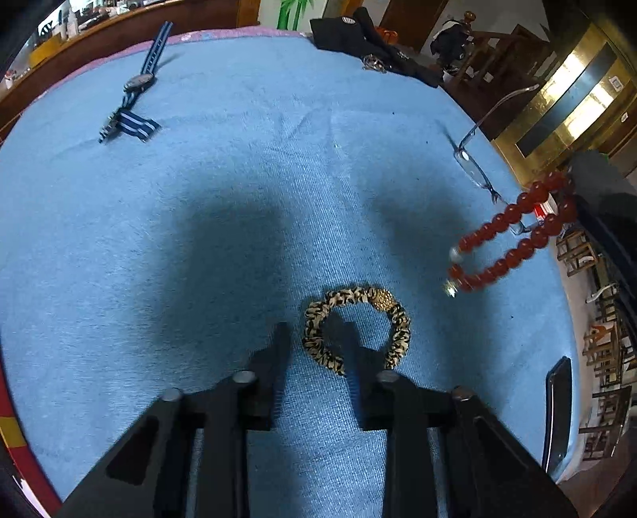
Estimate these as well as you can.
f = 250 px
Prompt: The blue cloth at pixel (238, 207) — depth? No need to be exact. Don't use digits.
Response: six inches

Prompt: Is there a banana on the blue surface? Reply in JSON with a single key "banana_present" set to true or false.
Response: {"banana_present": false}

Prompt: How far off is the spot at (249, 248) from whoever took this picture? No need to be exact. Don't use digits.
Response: six inches

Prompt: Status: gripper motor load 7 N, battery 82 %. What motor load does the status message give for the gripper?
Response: 7 N

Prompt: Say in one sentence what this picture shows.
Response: A black gripper reaches over a blue cloth-covered surface toward a black-and-gold patterned bracelet, with a watch, a pair of glasses and a string of red beads also around the cloth.

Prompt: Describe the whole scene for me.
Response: A rounded surface covered in blue cloth fills most of the view, with a patterned ring-shaped bracelet near the jaws of a black gripper. A watch with a striped strap lies at the upper left, while glasses and a string of reddish beads are at the right. Wooden chairs and a shiny gold-coloured panel with a dark stripe can be seen in the background.

